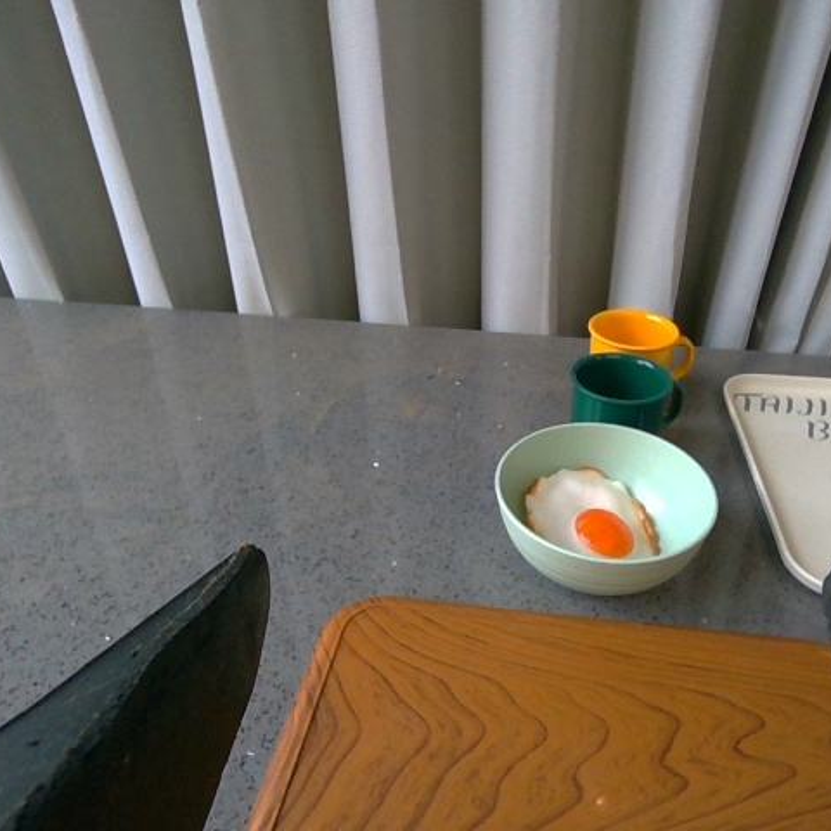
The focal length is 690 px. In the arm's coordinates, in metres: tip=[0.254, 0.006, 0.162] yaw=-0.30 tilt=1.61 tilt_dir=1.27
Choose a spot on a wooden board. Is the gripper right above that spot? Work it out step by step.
Wooden board: at (442, 717)
Where the gripper would land: below the image
Offset right in the image ≈ -0.018 m
Offset up in the image ≈ 0.144 m
Image right, in the arm's axes = (cos(yaw), sin(yaw)) = (cos(-0.30), sin(-0.30)) = (0.955, -0.296)
Image up, in the arm's axes = (-sin(yaw), cos(yaw)) = (0.296, 0.955)
Move = offset right × image right + offset up × image up = -0.018 × (0.955, -0.296) + 0.144 × (0.296, 0.955) = (0.025, 0.143) m
Target = tip + move = (0.254, 0.006) + (0.025, 0.143) = (0.279, 0.149) m
Length of the move = √(0.025² + 0.143²) = 0.145 m
Lined up (within 0.02 m)? 0.145 ≥ 0.02, so no
